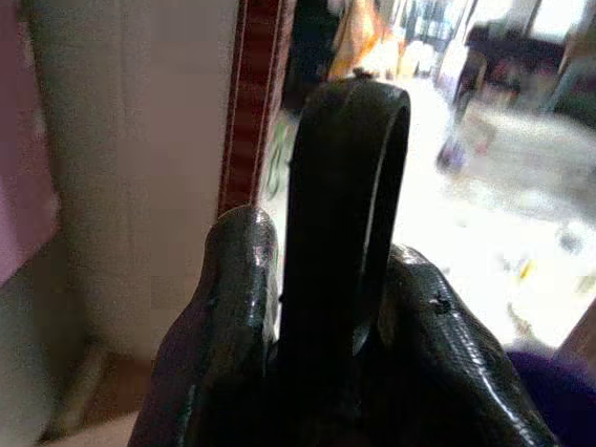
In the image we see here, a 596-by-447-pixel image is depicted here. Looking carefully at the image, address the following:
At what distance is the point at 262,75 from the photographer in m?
0.648

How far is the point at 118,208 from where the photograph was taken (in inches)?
32.64

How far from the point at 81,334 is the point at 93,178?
352mm

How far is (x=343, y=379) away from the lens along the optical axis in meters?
0.066

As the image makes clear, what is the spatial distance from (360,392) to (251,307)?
0.022 meters

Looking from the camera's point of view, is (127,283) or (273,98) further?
(127,283)

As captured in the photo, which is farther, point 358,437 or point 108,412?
point 108,412

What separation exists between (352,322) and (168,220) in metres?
0.809

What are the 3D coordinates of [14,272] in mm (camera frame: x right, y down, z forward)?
(-423, 73, 629)

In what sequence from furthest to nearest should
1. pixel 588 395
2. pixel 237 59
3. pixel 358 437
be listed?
pixel 588 395
pixel 237 59
pixel 358 437

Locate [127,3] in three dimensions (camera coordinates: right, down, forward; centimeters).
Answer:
(-25.2, -32.5, 62.8)

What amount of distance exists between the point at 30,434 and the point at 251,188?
23.92 inches

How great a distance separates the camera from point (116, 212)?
833 millimetres

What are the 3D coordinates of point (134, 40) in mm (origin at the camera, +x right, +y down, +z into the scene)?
(-251, -282, 656)

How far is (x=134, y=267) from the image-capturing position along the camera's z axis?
2.938ft

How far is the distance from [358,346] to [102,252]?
3.001 ft

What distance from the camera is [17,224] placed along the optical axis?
634mm

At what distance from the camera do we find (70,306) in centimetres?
86.4

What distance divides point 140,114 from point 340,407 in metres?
0.743

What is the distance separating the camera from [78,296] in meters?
0.894

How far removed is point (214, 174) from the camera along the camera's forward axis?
0.762m

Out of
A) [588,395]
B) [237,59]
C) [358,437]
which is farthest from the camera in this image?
[588,395]

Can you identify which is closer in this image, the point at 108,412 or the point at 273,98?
the point at 273,98
